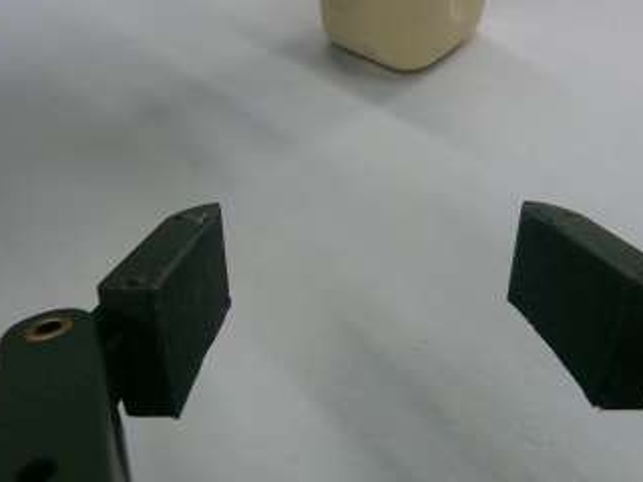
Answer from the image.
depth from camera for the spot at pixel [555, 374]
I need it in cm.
Roughly 14.8 cm
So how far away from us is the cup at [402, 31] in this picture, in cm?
Roughly 23.2 cm
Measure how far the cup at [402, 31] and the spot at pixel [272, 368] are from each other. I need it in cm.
Roughly 18.6 cm
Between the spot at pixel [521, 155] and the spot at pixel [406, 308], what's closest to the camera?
The spot at pixel [406, 308]
